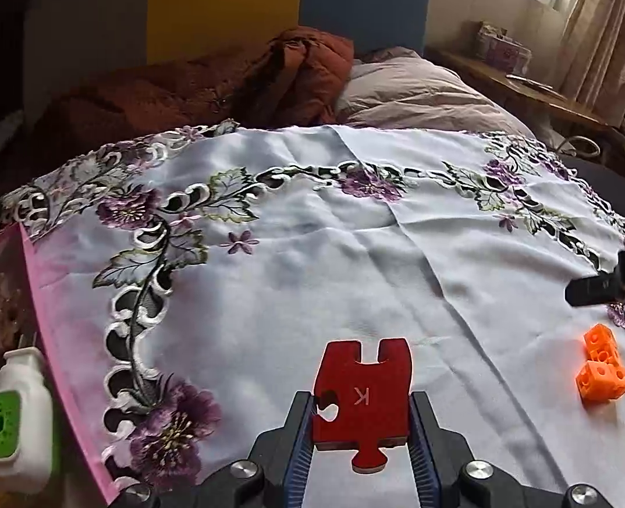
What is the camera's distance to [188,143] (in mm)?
390

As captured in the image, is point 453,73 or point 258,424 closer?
point 258,424

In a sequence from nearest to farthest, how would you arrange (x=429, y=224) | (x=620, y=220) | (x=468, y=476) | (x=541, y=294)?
(x=468, y=476) → (x=541, y=294) → (x=429, y=224) → (x=620, y=220)

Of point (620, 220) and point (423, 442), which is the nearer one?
point (423, 442)

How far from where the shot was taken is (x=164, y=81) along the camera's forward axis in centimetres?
64.6

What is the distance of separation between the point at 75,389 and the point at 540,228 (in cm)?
43.9

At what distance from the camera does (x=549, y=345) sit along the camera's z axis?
21.6 centimetres

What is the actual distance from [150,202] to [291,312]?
0.589 feet

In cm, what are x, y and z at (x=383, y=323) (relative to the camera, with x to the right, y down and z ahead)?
(4.5, 4.4, 21.9)

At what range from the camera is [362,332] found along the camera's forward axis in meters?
0.213

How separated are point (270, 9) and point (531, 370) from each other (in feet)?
2.992

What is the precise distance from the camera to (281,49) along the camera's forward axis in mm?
615

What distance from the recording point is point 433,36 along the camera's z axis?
1.124 meters

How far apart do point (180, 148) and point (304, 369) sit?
303mm

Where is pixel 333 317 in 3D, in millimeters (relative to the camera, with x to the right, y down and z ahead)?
(13, 39, 220)

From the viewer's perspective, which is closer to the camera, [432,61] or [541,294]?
[541,294]

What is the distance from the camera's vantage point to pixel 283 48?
0.612m

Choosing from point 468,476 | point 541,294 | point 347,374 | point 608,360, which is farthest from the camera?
point 541,294

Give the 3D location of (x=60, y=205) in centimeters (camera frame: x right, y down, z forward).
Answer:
(-25.5, -5.8, 29.4)

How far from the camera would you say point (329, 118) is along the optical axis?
61.7cm

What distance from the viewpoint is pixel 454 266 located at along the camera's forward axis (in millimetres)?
269

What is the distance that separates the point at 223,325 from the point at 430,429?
0.498ft
